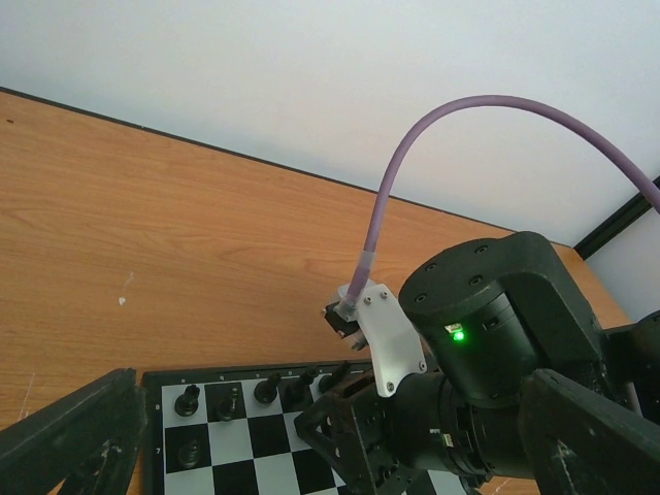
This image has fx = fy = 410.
Which is nearer to the camera, would you say: the point at (46, 398) or the point at (531, 265)? Use a full sentence.

Weighing the point at (46, 398) against the point at (531, 265) for camera distance, the nearer is the point at (531, 265).

Which is nearer to the camera, would you say: the point at (439, 179) or the point at (575, 362)? Use a full sentence.

Weighing the point at (439, 179) against the point at (575, 362) for camera distance, the nearer is the point at (575, 362).

Which is nearer to the camera, would you say: the point at (72, 252) or the point at (303, 64)? Use a full sentence.

Weighing the point at (72, 252) against the point at (303, 64) for camera distance, the nearer is the point at (72, 252).

Could you estimate how far the point at (388, 20) is from the camera? Use a full sentence.

The point at (388, 20) appears at a camera distance of 52.6 cm.

Estimate the true distance between the point at (46, 398) and the point at (388, 20). Use a full sentence.

The real-world distance between the point at (46, 398) and the point at (388, 20) is approximately 55.2 cm.

Judging from the image, how far is the point at (303, 64) from the point at (439, 179)? Use a full sentence.

The point at (303, 64) and the point at (439, 179) sit about 33.0 cm from each other.

